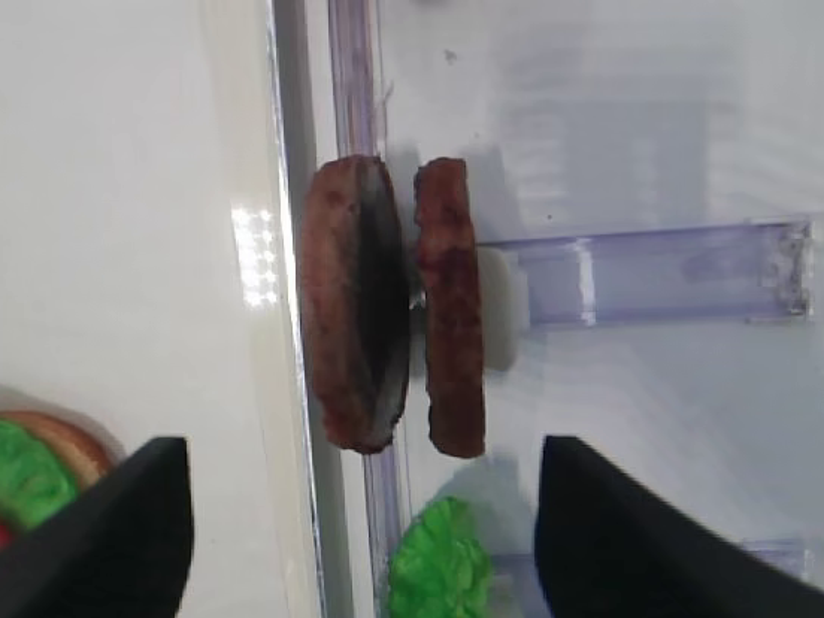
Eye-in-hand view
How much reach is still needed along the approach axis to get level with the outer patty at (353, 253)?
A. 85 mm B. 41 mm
A
